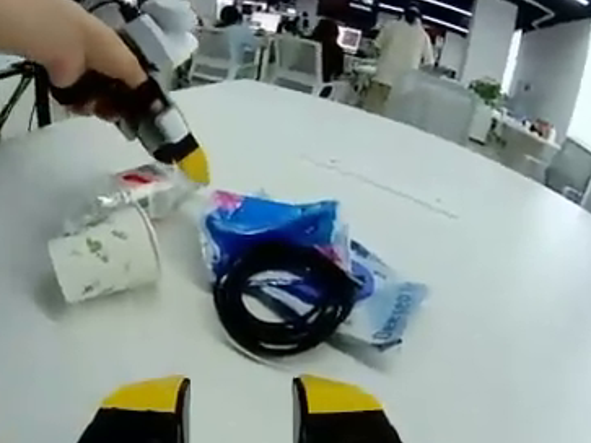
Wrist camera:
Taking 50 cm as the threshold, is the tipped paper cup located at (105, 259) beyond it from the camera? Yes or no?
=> no
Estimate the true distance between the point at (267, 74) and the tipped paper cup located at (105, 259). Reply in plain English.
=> About 324.4 cm.
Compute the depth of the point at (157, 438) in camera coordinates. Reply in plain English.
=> About 6.6 cm.
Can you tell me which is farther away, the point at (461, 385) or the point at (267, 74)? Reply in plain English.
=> The farther one is the point at (267, 74).
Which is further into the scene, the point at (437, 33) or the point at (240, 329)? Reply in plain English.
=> The point at (437, 33) is more distant.
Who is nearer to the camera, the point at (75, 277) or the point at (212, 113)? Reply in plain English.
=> The point at (75, 277), I think.
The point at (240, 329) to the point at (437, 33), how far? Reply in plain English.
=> I'd say 645.8 cm.
